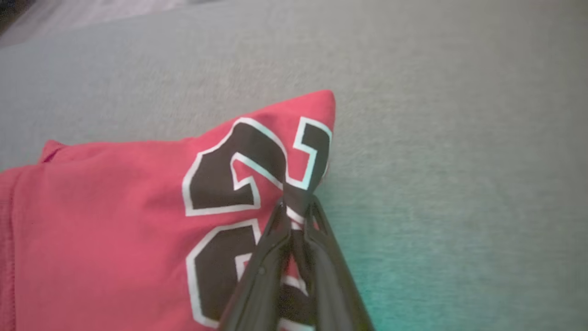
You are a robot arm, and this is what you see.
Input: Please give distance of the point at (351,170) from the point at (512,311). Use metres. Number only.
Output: 0.104
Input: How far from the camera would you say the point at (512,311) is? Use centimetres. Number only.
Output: 10.2
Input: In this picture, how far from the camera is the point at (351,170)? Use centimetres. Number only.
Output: 13.7
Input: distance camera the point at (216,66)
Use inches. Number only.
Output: 7.6
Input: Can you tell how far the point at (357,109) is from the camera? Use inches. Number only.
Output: 6.1
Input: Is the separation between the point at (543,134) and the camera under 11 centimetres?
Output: No
